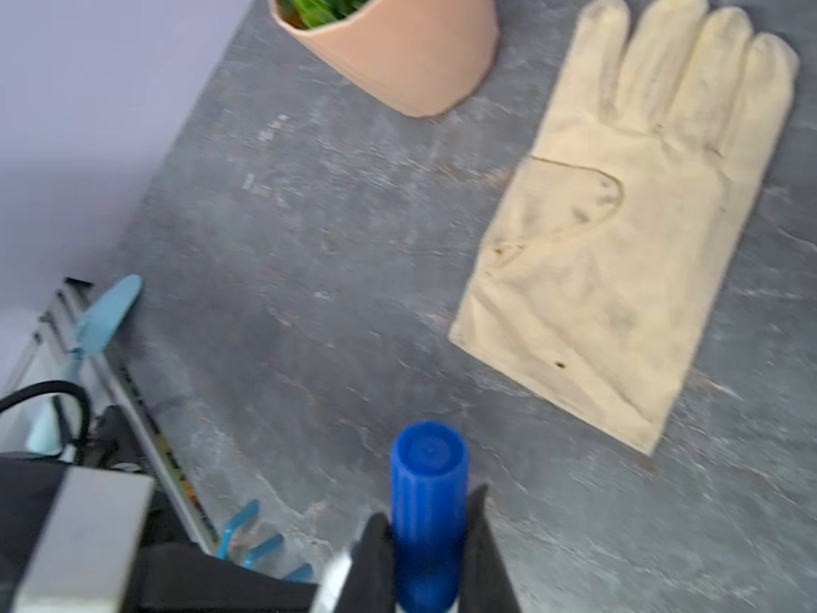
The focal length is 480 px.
### If the glove were knocked straight sideways toward the closer of the photo's left and right edges, which edge would it head for, right or left?
A. left
B. right
B

### Using screen coordinates where y increases downward, is the dy needed to move a cursor from the blue cap near [430, 462] to the glove negative or positive?
A. positive
B. negative
B

### Which of the blue cap near [430, 462] or the glove would a compact lightbox more easily hold for photographing?
A. the glove
B. the blue cap
B

### If you counted objects on each side of the photo's vertical midline, which side's count, left or right, would leave out the glove?
A. left
B. right
A

### In a top-to-bottom list of what's in the photo, would the glove be placed ahead of the blue cap near [430, 462]?
A. yes
B. no
A

### For which would a laser rangefinder at the camera measure a shorter light flight time: the glove or the blue cap near [430, 462]?
A. the blue cap
B. the glove
A

